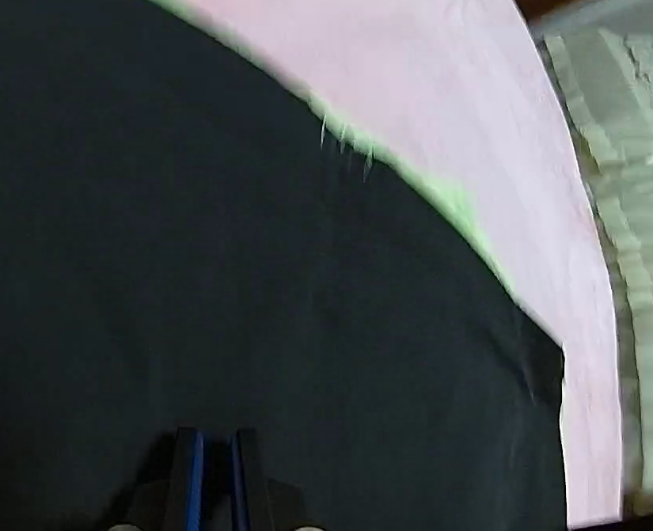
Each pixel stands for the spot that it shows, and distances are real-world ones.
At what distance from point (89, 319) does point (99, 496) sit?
0.123 ft

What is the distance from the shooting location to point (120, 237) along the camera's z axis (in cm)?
10.4

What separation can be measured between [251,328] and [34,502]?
0.217ft

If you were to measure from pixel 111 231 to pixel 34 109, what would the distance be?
0.037 metres

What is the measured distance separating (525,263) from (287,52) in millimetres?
241

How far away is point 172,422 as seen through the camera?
0.100 meters

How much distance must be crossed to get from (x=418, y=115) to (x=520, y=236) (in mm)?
139

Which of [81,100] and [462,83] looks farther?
[462,83]

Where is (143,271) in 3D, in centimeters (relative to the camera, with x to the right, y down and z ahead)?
(-4.1, 0.1, 10.5)

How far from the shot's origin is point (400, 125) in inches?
10.35

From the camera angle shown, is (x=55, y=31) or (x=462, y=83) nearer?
(x=55, y=31)

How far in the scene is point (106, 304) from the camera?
0.315 ft

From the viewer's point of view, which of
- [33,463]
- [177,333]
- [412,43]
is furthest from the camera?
[412,43]

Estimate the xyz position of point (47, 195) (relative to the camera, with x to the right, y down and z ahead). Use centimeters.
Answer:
(-6.0, -1.7, 9.3)

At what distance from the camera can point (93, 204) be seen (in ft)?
0.332

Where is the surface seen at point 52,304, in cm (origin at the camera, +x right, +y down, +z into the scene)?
(-5.5, 0.7, 8.7)

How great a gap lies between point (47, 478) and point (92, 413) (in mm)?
16

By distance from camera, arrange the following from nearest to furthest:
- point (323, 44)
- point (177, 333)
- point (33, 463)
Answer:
point (33, 463) < point (177, 333) < point (323, 44)

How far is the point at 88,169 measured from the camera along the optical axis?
10.3 cm

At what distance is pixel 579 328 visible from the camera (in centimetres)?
44.1

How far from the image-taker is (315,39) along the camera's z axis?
231 millimetres

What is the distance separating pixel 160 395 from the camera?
0.099 m

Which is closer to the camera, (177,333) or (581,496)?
(177,333)
